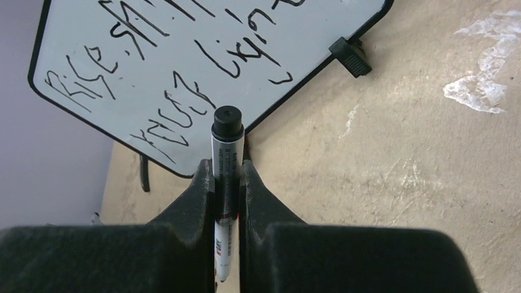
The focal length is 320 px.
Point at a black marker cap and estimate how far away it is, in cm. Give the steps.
Pixel: (227, 128)
Edges: (227, 106), (227, 141)
Apparent size = 141 - 106 = 35 px
Real size ≈ 1.1 cm
Distance = focal length * real size / apparent size = 320 * 1.1 / 35 = 10.1 cm
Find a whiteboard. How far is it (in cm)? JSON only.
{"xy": [181, 33], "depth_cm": 25.2}
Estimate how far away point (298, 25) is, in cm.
23.1
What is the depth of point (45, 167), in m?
0.738
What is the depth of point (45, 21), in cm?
26.6
